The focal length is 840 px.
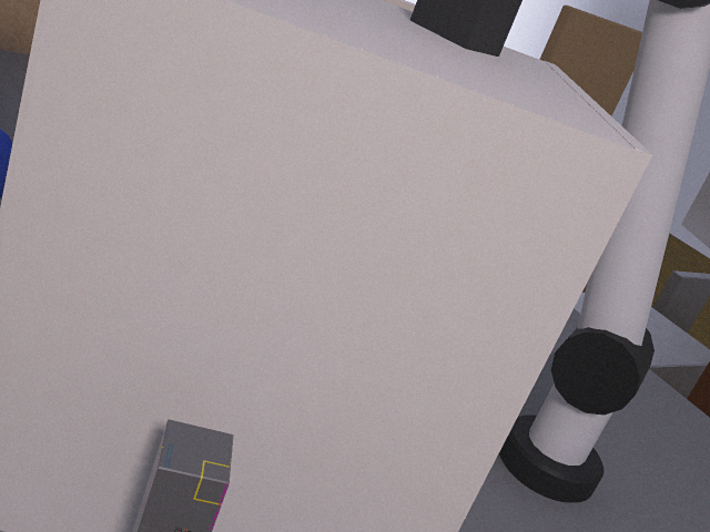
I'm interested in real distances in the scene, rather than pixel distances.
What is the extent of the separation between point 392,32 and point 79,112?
0.225 meters

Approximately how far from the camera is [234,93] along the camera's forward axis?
0.493 m

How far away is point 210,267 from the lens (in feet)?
1.765

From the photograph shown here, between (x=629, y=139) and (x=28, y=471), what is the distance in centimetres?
47.7

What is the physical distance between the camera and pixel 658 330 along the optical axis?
2547 millimetres

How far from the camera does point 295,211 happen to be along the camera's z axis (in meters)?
0.521

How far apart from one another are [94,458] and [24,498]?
68mm

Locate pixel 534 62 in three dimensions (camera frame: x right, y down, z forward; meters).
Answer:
(0.159, -0.181, 0.742)

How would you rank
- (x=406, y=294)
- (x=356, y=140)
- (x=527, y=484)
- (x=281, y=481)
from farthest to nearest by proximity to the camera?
(x=527, y=484) > (x=281, y=481) > (x=406, y=294) > (x=356, y=140)

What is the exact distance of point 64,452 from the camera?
1.966ft

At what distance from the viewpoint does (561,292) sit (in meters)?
0.538

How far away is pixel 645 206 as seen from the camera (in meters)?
0.827

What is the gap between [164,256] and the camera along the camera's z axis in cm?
53.6

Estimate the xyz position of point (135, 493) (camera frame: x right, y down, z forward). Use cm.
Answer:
(-16.0, 16.7, 61.2)

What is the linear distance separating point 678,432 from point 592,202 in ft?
2.569

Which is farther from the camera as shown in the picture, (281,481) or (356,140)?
(281,481)

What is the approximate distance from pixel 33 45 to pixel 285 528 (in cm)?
37.5

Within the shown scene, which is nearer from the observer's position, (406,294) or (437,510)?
(406,294)

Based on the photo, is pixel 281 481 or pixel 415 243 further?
pixel 281 481

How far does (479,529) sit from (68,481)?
0.413 m

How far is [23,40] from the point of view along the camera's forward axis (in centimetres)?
167.4

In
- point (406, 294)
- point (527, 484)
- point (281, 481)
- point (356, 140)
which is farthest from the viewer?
point (527, 484)

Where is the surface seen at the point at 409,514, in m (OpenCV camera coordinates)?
(0.040, 0.182, 0.612)
